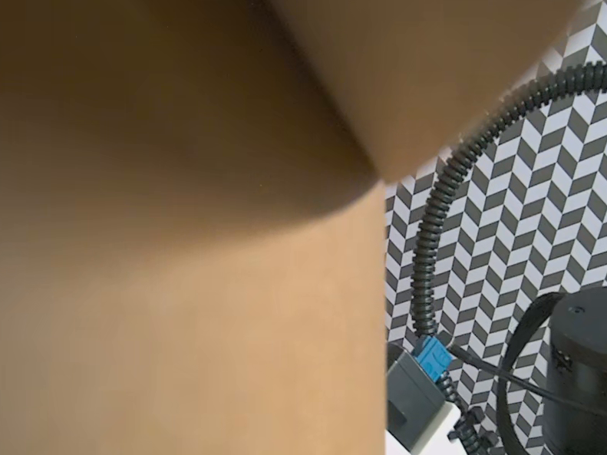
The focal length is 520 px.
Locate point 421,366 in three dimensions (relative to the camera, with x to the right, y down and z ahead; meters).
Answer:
(0.045, 0.049, 0.186)

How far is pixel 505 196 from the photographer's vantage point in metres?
0.650

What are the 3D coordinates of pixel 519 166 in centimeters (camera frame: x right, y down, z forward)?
(26.4, -6.4, 63.7)

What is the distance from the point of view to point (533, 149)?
0.626m

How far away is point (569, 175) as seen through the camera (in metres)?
0.612

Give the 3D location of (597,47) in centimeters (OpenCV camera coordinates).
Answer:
(31.2, -17.2, 57.4)

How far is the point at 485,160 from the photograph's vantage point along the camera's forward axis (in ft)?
2.140

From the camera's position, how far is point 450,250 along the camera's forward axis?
2.280 ft

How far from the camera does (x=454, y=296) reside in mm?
703

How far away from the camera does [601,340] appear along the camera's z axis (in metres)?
0.188

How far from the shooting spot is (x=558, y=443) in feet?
0.664

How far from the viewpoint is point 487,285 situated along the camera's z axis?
2.227ft
